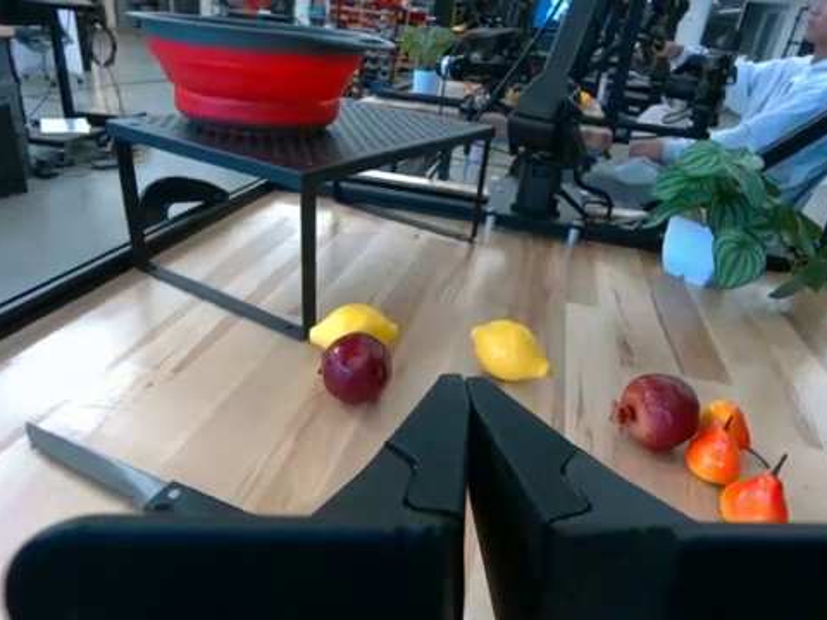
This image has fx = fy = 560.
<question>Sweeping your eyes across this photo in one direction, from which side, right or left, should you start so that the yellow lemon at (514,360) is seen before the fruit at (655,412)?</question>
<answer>Left.</answer>
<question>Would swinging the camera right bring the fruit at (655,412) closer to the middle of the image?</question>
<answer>Yes.</answer>
